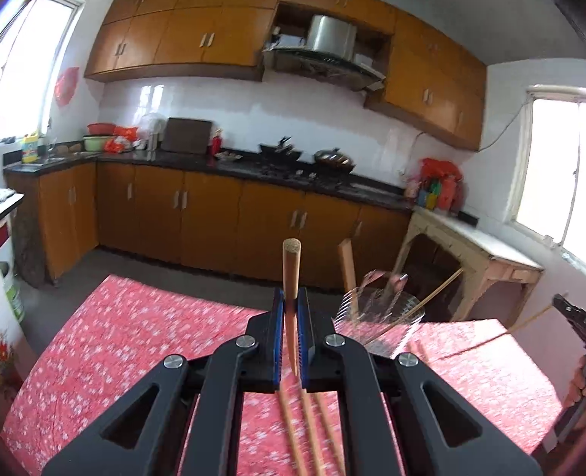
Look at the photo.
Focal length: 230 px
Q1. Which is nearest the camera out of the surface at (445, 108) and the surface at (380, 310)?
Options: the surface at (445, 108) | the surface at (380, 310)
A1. the surface at (380, 310)

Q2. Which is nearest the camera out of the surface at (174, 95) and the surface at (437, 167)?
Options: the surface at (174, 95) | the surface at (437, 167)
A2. the surface at (174, 95)

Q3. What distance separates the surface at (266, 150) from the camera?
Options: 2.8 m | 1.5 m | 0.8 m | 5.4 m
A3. 1.5 m

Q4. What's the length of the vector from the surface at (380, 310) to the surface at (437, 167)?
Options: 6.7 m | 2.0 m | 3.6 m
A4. 2.0 m

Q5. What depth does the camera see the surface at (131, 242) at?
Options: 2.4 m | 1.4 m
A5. 1.4 m

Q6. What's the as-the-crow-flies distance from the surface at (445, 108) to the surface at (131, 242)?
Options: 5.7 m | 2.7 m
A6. 2.7 m

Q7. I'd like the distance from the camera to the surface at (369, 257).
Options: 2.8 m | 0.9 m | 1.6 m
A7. 1.6 m

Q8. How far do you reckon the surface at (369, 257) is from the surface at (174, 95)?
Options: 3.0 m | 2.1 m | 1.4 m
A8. 2.1 m

